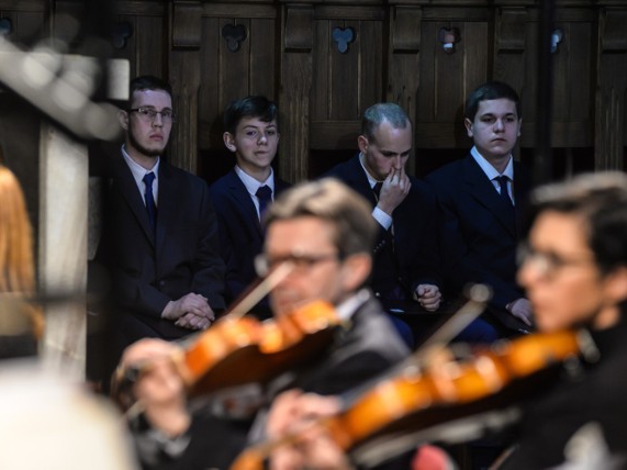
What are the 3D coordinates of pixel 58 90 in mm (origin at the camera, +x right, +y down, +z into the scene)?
(-571, -324, 6879)

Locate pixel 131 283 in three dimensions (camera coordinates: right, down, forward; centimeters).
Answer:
(-69, 19, 1166)

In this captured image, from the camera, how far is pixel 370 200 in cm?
1254

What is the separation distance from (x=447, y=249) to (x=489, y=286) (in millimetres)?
481

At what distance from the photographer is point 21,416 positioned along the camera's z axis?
4793 mm

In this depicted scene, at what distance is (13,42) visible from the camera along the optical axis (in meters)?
8.21

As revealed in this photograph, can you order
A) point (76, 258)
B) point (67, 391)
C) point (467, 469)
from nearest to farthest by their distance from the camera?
point (67, 391) < point (76, 258) < point (467, 469)

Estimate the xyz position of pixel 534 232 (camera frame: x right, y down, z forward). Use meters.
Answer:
(0.45, -0.01, 6.32)

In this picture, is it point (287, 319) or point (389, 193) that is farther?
point (389, 193)

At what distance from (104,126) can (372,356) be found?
0.78 meters

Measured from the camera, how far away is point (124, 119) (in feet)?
40.1

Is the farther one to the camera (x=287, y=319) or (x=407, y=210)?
(x=407, y=210)

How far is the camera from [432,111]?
13.5 metres

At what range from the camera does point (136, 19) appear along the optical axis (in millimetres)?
13015

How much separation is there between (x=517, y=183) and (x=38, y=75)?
5.75 metres

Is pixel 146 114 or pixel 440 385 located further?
pixel 146 114

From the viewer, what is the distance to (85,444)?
4.86 meters

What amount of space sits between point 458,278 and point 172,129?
4.65 ft

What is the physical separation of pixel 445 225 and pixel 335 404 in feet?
21.1

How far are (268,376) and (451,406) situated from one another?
0.92m

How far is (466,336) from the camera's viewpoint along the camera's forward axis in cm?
1175

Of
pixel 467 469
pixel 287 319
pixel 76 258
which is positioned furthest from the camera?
pixel 467 469

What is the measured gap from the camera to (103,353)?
7.32 m
